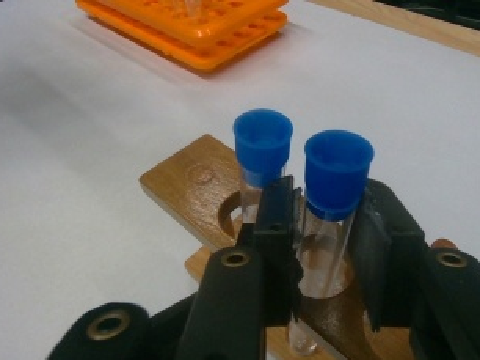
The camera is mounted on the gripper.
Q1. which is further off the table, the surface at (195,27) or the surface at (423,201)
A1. the surface at (195,27)

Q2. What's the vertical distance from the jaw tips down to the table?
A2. around 9.2 centimetres

